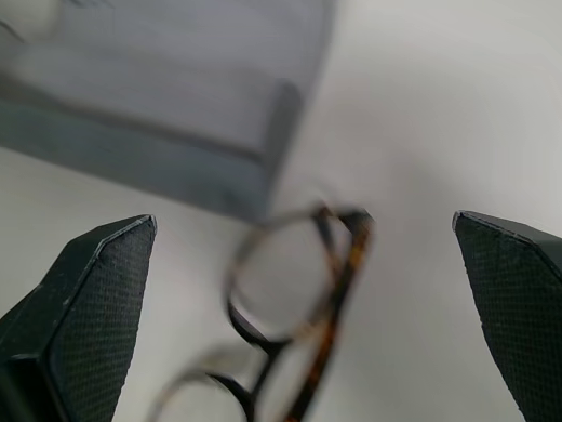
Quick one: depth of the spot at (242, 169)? 16.9 centimeters
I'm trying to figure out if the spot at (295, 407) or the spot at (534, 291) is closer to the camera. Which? the spot at (534, 291)
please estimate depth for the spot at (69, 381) 6.1 centimeters
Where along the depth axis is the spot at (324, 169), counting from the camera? 18.8 centimeters
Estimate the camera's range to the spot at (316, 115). 19.8 centimeters
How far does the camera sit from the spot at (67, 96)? 21.3 centimeters
